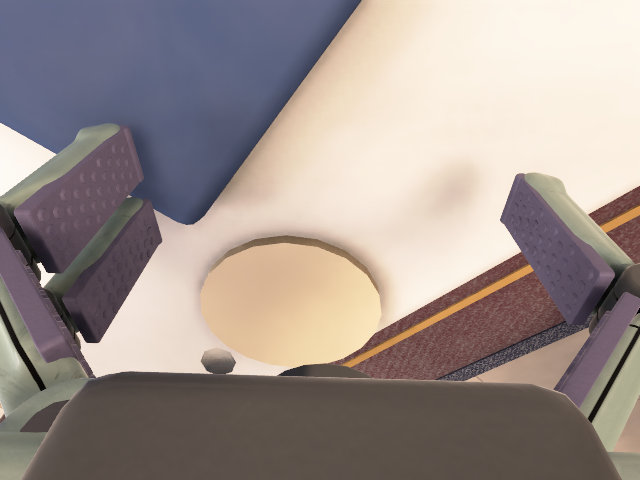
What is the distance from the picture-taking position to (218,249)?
19.8cm

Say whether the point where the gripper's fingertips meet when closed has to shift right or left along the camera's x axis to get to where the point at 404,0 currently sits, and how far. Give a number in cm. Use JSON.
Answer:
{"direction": "right", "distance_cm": 2.6}

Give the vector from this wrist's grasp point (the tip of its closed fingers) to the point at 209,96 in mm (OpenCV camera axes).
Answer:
(-39, -31, -3)

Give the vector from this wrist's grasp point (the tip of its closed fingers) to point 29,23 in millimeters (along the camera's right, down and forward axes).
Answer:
(-89, -49, -15)

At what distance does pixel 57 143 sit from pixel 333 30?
10.5 cm

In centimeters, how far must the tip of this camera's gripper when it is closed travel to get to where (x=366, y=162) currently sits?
4.2

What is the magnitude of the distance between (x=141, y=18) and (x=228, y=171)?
0.054 metres

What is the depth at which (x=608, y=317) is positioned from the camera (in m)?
0.078

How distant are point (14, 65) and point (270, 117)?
8.2 cm

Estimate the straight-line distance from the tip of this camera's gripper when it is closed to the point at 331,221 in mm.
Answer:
54

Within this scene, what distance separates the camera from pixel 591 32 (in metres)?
0.134

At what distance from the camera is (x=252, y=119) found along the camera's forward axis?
134mm

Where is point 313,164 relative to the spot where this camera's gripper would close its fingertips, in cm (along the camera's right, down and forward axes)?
(-0.5, -1.6, 3.6)

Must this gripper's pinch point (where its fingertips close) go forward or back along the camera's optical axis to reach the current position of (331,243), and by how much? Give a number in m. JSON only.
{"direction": "forward", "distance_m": 0.062}

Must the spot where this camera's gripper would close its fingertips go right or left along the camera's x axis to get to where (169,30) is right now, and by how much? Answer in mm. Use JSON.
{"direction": "left", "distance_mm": 47}

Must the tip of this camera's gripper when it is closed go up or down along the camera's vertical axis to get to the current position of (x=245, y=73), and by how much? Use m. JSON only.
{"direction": "up", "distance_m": 0.037}

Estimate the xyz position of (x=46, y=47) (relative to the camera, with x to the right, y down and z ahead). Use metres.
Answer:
(-0.085, -0.060, 0.121)

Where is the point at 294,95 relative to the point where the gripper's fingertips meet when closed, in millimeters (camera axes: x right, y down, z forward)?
(-12, -39, 18)

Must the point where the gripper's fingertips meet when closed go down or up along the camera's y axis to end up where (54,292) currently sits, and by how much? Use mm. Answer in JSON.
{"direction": "down", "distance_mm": 30}

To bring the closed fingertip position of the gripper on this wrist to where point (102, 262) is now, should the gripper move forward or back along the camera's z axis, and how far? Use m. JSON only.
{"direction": "back", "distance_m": 0.024}
